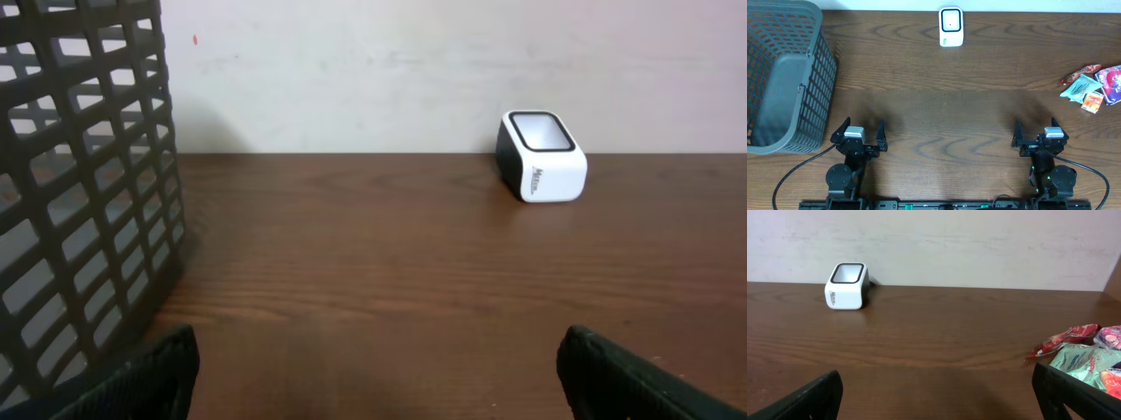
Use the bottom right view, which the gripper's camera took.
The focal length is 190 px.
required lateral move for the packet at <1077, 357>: Right.
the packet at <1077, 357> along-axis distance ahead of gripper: 0.178m.
